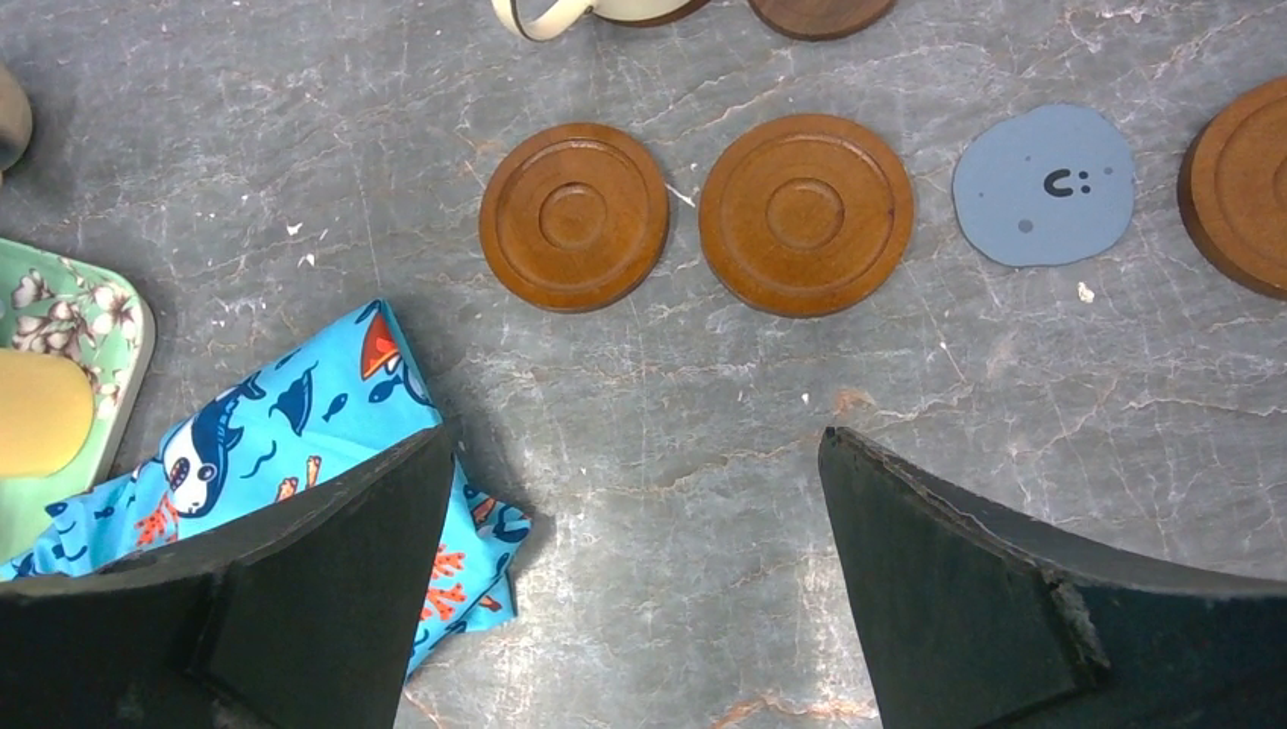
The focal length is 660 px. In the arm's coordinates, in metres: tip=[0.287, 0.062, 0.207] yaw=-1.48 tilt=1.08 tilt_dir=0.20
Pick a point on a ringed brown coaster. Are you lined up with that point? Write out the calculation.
Ringed brown coaster: at (1236, 160)
Where the gripper would land if it went straight down: (713, 464)
Offset right in the image ≈ 0.249 m
Offset up in the image ≈ 0.139 m
Image right, in the arm's axes = (cos(yaw), sin(yaw)) = (cos(-1.48), sin(-1.48)) = (0.091, -0.996)
Image up, in the arm's axes = (-sin(yaw), cos(yaw)) = (0.996, 0.091)
Move = offset right × image right + offset up × image up = 0.249 × (0.091, -0.996) + 0.139 × (0.996, 0.091) = (0.161, -0.235) m
Goal = tip + move = (0.287, 0.062) + (0.161, -0.235) = (0.448, -0.173) m
Distance to move = √(0.161² + (-0.235)²) = 0.285 m
Lined up (within 0.02 m)? 0.285 ≥ 0.02, so no
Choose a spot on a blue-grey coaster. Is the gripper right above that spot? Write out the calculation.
Blue-grey coaster: at (1043, 186)
Where the gripper would land if it went straight down: (713, 464)
Offset right in the image ≈ 0.169 m
Offset up in the image ≈ 0.137 m
Image right, in the arm's axes = (cos(yaw), sin(yaw)) = (cos(-1.48), sin(-1.48)) = (0.091, -0.996)
Image up, in the arm's axes = (-sin(yaw), cos(yaw)) = (0.996, 0.091)
Move = offset right × image right + offset up × image up = 0.169 × (0.091, -0.996) + 0.137 × (0.996, 0.091) = (0.152, -0.156) m
Goal = tip + move = (0.287, 0.062) + (0.152, -0.156) = (0.439, -0.094) m
Distance to move = √(0.152² + (-0.156)²) = 0.218 m
Lined up (within 0.02 m)? 0.218 ≥ 0.02, so no
